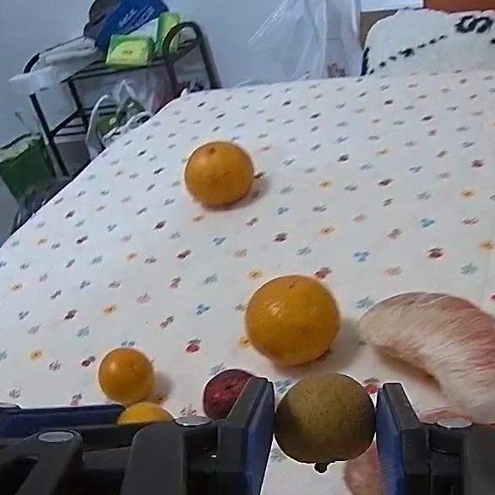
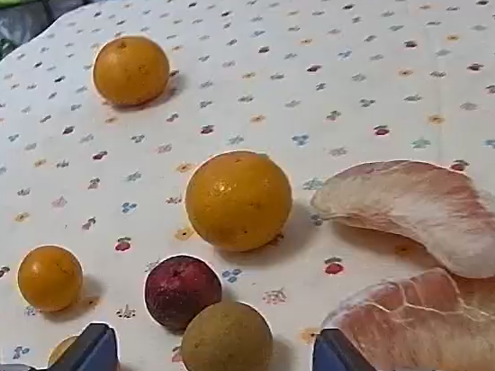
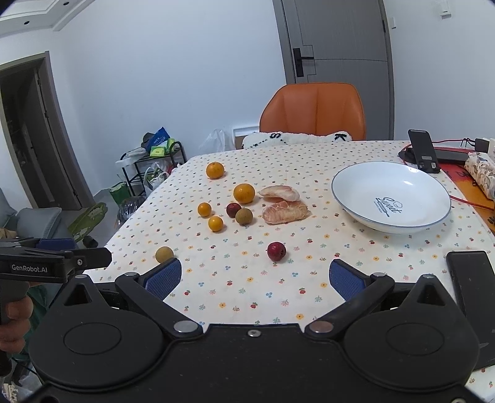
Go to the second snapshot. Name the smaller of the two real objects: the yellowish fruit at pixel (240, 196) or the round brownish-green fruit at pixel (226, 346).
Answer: the round brownish-green fruit
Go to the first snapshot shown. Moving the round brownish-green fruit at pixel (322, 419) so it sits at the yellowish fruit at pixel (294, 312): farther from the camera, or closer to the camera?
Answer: farther
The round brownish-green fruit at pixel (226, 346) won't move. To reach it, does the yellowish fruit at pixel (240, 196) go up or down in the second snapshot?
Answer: down
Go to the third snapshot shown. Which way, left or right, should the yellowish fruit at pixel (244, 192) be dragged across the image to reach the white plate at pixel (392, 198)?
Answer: right
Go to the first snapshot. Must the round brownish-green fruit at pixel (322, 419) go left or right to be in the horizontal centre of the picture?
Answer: left
